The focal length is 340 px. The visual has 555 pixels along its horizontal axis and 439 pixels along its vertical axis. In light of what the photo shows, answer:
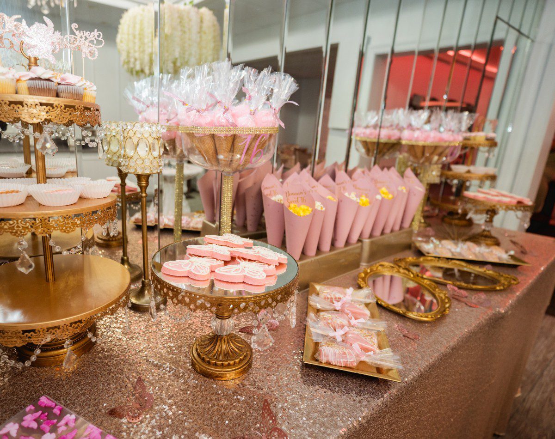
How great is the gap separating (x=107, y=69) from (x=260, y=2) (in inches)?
23.2

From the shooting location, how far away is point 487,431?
5.15ft

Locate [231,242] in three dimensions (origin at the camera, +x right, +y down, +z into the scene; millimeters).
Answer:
(-102, 51, 775)

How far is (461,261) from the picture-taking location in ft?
4.95

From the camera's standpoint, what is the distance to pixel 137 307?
93cm

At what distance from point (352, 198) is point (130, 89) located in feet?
2.77

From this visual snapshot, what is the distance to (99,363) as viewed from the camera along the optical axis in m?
0.73

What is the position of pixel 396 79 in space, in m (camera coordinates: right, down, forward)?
(0.77, -0.90, 2.22)

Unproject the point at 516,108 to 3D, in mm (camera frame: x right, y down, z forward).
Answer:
(2250, -1046, 3242)

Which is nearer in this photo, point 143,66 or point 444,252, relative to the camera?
point 143,66

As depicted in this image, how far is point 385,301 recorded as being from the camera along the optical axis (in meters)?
1.08

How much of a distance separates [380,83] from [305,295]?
5.02 feet

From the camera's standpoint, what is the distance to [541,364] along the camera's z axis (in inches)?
93.7

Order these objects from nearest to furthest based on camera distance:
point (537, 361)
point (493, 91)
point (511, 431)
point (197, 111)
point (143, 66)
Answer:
point (197, 111)
point (143, 66)
point (511, 431)
point (537, 361)
point (493, 91)

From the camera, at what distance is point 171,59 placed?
3.75 ft

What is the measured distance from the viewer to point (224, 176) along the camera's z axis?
101 cm

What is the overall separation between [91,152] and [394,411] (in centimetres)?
117

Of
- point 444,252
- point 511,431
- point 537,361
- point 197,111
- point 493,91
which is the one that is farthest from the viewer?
point 493,91

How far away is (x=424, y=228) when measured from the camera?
2092 mm

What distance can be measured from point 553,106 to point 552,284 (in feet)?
6.73

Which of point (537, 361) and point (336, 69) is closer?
point (336, 69)

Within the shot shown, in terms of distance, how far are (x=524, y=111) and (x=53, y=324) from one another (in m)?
3.91

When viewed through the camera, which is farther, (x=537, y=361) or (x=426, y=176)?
(x=537, y=361)
